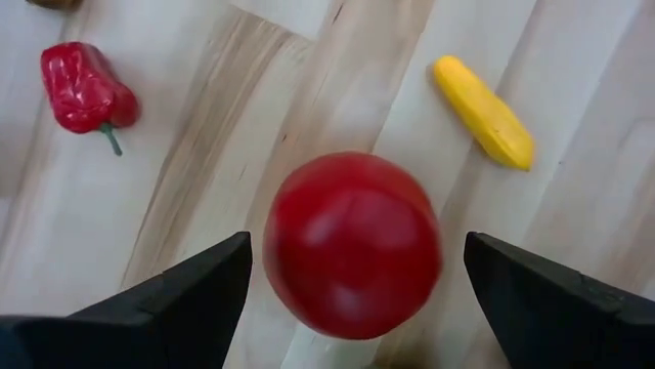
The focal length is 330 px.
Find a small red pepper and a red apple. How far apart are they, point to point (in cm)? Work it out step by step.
Small red pepper: pixel (84, 84), depth ≈ 12.3 cm
Red apple: pixel (352, 244), depth ≈ 10.5 cm
Gap in the image plane ≈ 11.5 cm
Depth gap = 12.3 − 10.5 = 1.8 cm
Straight-line distance = √(gap in the image plane² + depth gap²) = √(11.5² + 1.8²) = 11.6 cm
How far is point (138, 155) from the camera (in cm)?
14.9
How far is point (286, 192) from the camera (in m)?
0.124
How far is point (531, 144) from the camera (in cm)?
14.7
